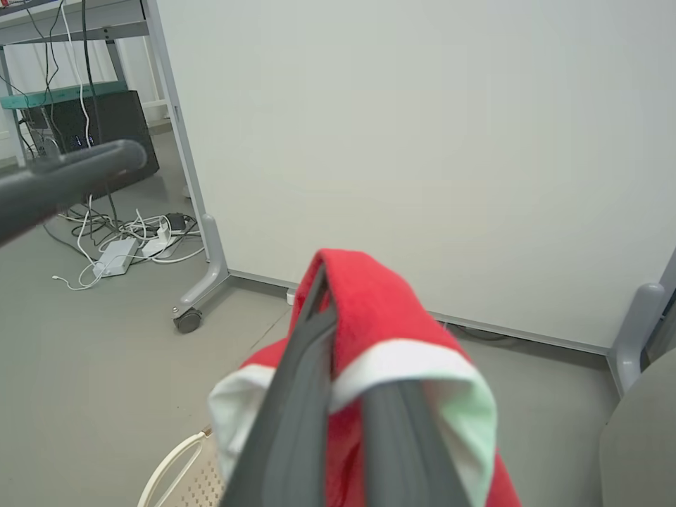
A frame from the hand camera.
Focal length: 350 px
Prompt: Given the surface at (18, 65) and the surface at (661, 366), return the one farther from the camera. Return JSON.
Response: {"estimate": "surface at (18, 65)"}

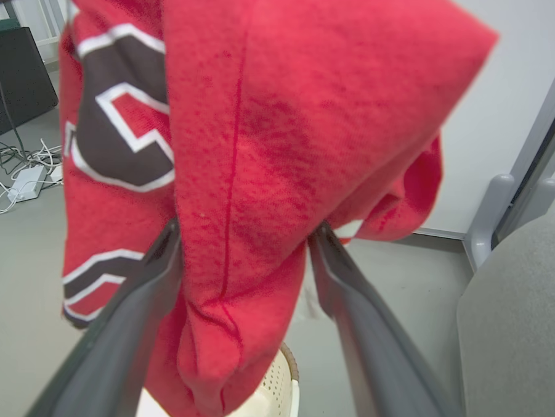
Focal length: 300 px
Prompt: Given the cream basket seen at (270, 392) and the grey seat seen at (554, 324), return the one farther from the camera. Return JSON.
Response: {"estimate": "cream basket"}

